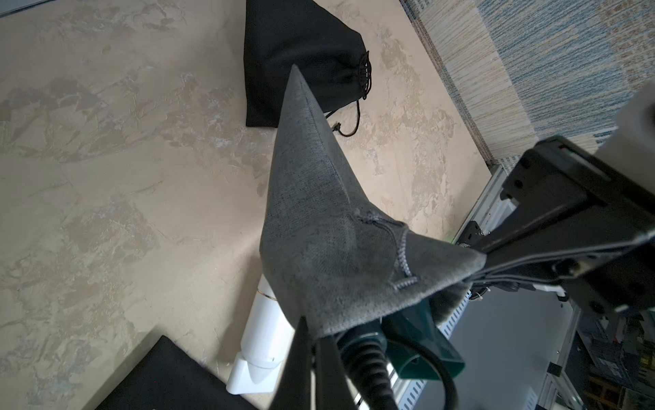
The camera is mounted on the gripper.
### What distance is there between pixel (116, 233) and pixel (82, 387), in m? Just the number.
0.167

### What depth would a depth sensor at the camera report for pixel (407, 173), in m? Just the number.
0.503

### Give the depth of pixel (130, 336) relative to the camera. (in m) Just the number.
0.287

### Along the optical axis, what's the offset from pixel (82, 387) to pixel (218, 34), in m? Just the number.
0.097

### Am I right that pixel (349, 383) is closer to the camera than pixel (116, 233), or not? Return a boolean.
true

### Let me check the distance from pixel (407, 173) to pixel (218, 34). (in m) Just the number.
0.425

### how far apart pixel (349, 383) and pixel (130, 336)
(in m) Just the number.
0.344

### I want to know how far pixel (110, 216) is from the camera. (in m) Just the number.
0.288

